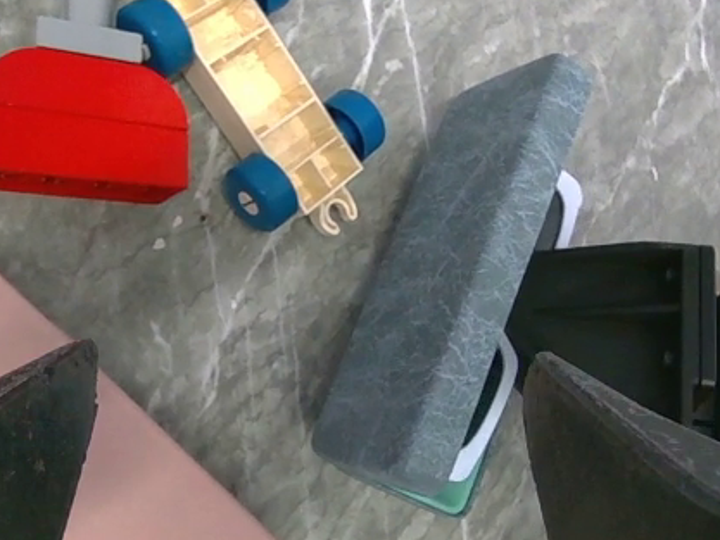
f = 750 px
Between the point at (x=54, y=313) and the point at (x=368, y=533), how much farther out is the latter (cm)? 5.7
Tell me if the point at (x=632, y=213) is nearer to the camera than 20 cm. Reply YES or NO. NO
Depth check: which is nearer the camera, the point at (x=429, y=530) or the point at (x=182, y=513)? point at (x=182, y=513)
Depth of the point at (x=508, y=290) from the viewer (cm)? 23.9
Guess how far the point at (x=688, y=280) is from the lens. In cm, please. 24.3
